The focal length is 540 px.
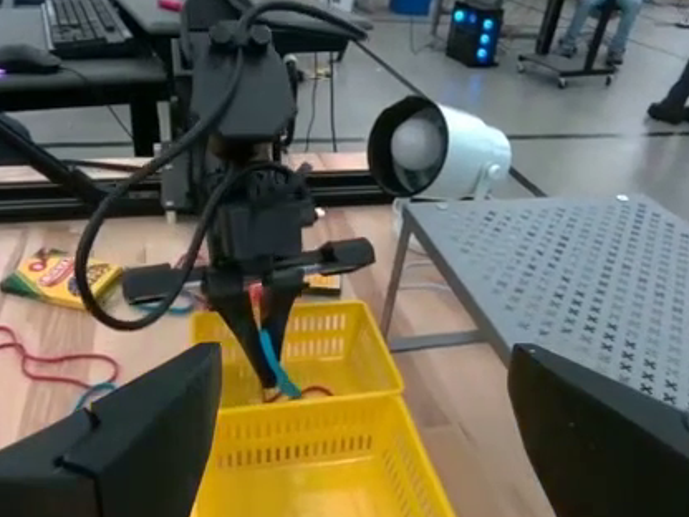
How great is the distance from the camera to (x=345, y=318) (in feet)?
1.585

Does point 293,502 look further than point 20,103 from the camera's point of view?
No

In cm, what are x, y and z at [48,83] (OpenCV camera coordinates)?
(-49.4, -29.2, 87.8)

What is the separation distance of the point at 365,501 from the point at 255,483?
79mm

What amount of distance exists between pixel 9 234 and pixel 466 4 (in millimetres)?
5001

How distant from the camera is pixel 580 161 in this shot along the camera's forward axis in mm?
3305

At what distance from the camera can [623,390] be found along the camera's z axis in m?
0.084

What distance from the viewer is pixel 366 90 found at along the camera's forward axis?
13.323 feet

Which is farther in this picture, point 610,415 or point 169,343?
point 169,343

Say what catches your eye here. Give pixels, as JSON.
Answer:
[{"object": "ring", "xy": [269, 357]}]

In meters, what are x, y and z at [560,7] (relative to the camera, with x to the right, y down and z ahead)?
(1.867, -2.177, 4.831)

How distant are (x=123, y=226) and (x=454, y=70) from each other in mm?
4543

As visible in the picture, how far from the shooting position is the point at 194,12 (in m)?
0.387

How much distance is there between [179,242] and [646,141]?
12.540 ft

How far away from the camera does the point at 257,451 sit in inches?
15.11

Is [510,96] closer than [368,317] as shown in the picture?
No

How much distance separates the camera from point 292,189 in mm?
371

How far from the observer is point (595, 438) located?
8.0 centimetres
